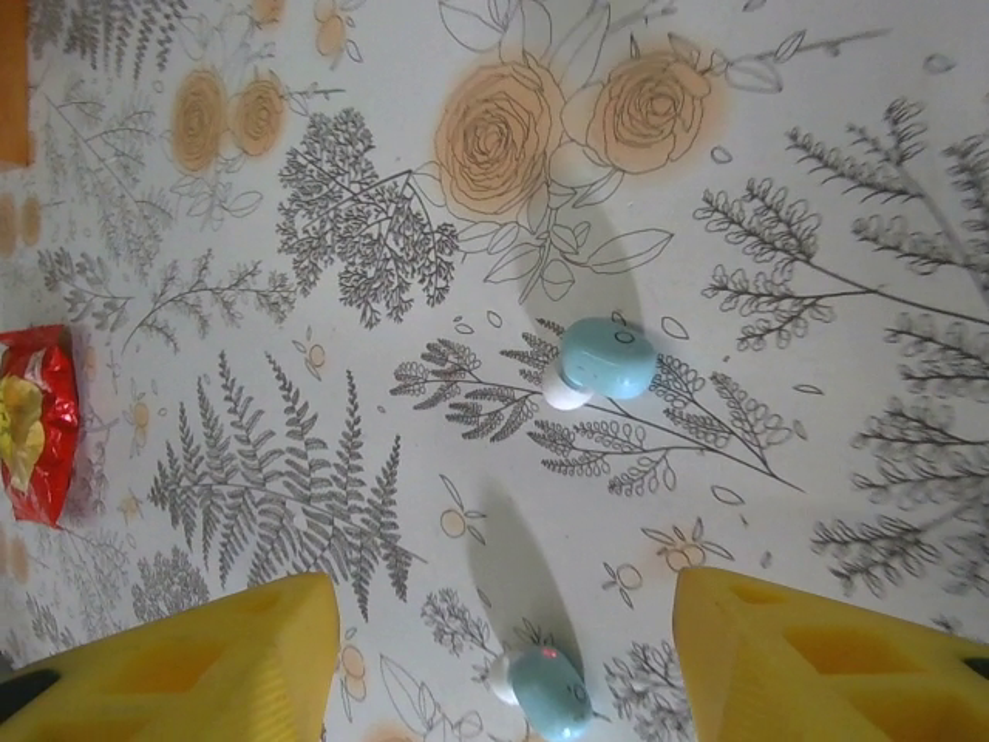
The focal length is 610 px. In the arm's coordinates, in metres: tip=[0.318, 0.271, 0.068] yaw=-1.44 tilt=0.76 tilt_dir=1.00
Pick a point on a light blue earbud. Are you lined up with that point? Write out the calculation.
Light blue earbud: pixel (606, 359)
Where the gripper would land if lowered vertically: (642, 529)
Gap right in the picture ≈ -0.001 m
Gap up in the picture ≈ 0.038 m
Picture right, in the arm's axes = (cos(yaw), sin(yaw)) = (cos(-1.44), sin(-1.44)) = (0.130, -0.991)
Picture up, in the arm's axes = (-sin(yaw), cos(yaw)) = (0.991, 0.130)
Move = gap right × picture right + gap up × picture up = -0.001 × (0.130, -0.991) + 0.038 × (0.991, 0.130) = (0.038, 0.006) m
Goal = tip + move = (0.318, 0.271) + (0.038, 0.006) = (0.356, 0.277) m
Distance to move = √(0.038² + 0.006²) = 0.038 m
Lined up (within 0.02 m)? 0.038 ≥ 0.02, so no
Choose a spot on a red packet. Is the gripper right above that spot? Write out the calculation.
Red packet: pixel (39, 398)
Where the gripper would land if lowered vertically: (642, 529)
Gap right in the picture ≈ -0.306 m
Gap up in the picture ≈ 0.029 m
Picture right, in the arm's axes = (cos(yaw), sin(yaw)) = (cos(-1.44), sin(-1.44)) = (0.130, -0.991)
Picture up, in the arm's axes = (-sin(yaw), cos(yaw)) = (0.991, 0.130)
Move = gap right × picture right + gap up × picture up = -0.306 × (0.130, -0.991) + 0.029 × (0.991, 0.130) = (-0.011, 0.307) m
Goal = tip + move = (0.318, 0.271) + (-0.011, 0.307) = (0.307, 0.578) m
Distance to move = √((-0.011)² + 0.307²) = 0.307 m
Lined up (within 0.02 m)? 0.307 ≥ 0.02, so no
